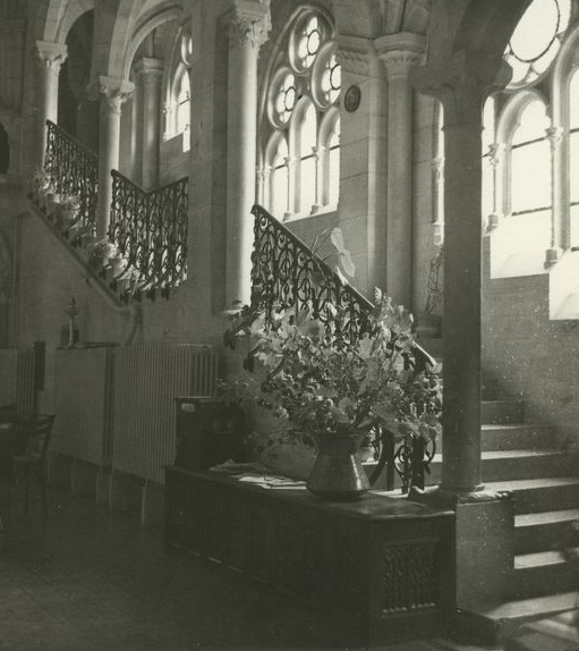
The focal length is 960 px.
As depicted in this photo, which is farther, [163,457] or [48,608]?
[163,457]

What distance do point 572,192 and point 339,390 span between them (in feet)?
11.6

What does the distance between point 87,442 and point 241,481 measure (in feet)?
12.1

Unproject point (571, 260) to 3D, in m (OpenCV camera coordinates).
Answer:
(2.26, -0.52, 7.69)

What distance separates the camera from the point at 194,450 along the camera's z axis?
6.73 metres

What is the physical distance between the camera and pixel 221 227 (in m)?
7.85

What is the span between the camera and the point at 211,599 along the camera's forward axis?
5553mm

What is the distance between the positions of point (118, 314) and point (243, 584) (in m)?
4.12

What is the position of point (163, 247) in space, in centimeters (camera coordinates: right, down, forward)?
(-115, -71, 872)

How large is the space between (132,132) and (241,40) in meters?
7.71

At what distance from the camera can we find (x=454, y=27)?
5232 millimetres

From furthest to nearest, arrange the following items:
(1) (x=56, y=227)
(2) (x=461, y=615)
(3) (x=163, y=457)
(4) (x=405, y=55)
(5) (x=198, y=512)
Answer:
(1) (x=56, y=227), (4) (x=405, y=55), (3) (x=163, y=457), (5) (x=198, y=512), (2) (x=461, y=615)

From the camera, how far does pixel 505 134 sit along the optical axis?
8.49m

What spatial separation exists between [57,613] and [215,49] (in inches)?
185

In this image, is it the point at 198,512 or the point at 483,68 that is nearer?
the point at 483,68

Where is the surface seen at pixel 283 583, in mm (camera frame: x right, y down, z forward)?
(-33, 1476, 5502)

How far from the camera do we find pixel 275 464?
21.5 feet

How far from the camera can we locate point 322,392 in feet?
17.0

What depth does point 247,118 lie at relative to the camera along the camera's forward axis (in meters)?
7.71

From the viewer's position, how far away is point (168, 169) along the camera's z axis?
14.6 metres

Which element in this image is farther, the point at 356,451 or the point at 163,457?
the point at 163,457

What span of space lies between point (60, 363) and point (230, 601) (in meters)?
5.20

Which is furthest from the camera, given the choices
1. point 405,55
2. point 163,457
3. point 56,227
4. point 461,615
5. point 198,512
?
point 56,227
